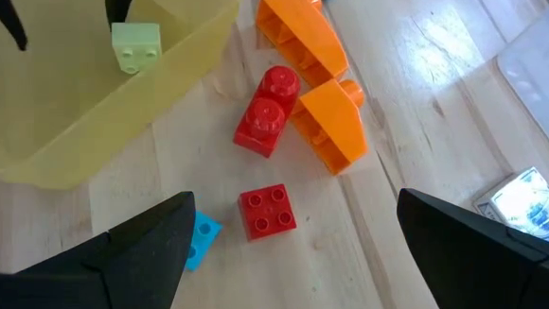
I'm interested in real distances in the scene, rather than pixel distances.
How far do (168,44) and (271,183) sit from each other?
0.147m

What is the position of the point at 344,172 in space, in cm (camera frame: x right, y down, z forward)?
(5.7, 1.5, 25.1)

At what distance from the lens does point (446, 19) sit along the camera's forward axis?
35.0cm

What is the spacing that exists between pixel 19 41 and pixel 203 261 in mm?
197

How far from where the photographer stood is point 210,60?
0.813 ft

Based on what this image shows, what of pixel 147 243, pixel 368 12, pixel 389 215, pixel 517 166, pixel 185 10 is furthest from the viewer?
pixel 368 12

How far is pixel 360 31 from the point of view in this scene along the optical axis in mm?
314

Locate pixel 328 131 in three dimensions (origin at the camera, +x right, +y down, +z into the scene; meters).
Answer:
(0.040, -0.017, 0.225)

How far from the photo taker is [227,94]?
0.256m

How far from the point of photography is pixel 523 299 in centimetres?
6.0

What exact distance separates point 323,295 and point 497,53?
13.14 inches

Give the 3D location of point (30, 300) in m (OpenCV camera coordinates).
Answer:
(-0.034, 0.020, 0.043)

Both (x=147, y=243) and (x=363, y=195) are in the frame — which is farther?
(x=363, y=195)

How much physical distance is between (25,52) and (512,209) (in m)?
0.404

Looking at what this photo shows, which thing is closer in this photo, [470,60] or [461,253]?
[461,253]

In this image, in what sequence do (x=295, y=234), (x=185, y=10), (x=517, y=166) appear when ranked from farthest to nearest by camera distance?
1. (x=517, y=166)
2. (x=185, y=10)
3. (x=295, y=234)

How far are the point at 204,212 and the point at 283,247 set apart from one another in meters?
0.061

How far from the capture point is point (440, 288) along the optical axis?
8.5cm

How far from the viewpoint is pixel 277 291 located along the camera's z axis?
208mm

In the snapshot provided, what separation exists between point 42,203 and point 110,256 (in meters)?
0.179

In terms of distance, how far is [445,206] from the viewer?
0.089 m

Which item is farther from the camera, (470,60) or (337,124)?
(470,60)

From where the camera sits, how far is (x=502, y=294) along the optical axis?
6.5 cm
